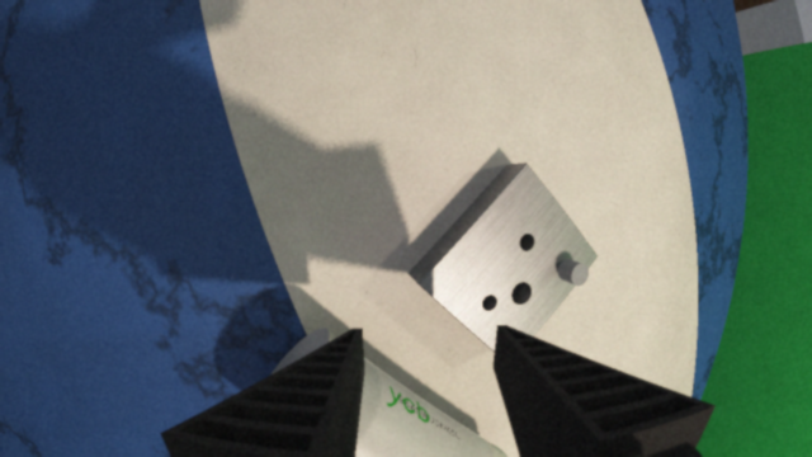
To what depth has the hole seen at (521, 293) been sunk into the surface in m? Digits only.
0.013

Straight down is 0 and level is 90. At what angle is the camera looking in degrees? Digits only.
14

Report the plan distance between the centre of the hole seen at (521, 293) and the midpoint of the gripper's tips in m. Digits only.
0.061

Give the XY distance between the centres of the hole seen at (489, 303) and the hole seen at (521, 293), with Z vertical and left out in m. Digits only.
0.019

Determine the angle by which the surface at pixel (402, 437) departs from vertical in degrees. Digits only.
46

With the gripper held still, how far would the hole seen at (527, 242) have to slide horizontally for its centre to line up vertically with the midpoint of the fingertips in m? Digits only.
0.069

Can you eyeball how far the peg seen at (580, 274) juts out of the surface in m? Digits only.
0.012

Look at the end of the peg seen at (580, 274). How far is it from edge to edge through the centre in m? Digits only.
0.012

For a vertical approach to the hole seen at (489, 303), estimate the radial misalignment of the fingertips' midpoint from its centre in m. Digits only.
0.043

